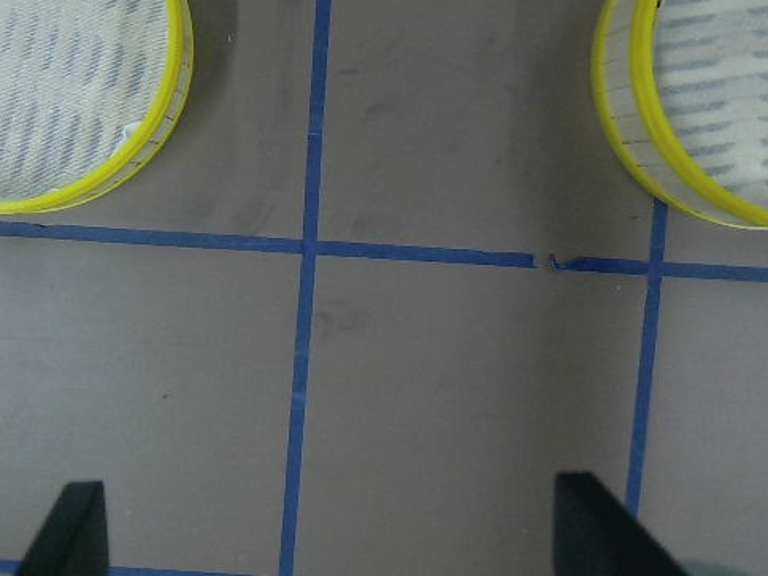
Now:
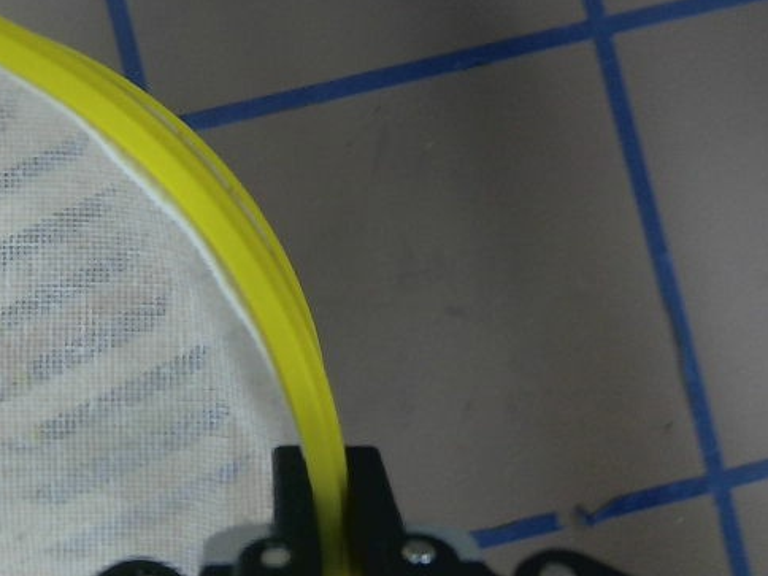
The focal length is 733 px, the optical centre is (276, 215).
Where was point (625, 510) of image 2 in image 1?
[584, 268]
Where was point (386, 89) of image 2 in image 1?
out of view
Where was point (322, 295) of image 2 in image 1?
[420, 48]
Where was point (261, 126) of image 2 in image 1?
out of view
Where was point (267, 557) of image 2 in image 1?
on the gripper
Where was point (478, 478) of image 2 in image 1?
[488, 213]
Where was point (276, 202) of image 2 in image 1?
out of view
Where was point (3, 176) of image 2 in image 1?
out of view
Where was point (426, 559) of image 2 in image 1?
on the gripper
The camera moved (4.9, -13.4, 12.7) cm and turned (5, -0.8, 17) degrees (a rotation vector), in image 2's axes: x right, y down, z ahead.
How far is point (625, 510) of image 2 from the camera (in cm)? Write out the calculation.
Match in image 1: (584, 268)
Lens distortion: small
Corrected for the turn = (584, 268) rotated by (-5, 0.8, -17) degrees = (609, 237)
Parallax in y = 237 − 510 = -273 px
Pixels from centre = 237 − 215 = 22 px
Depth = (focal length × move down − pixels from centre × move ahead) / parallax = (733 × (-13.4) − 22 × 12.7) / (-273) = (-9822.2 − 279.4) / (-273) = -10101.6 / (-273) = 37.0 cm
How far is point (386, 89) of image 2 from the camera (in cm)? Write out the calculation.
Match in image 1: out of view, so can't triangulate
Depth ≈ 37.2 cm
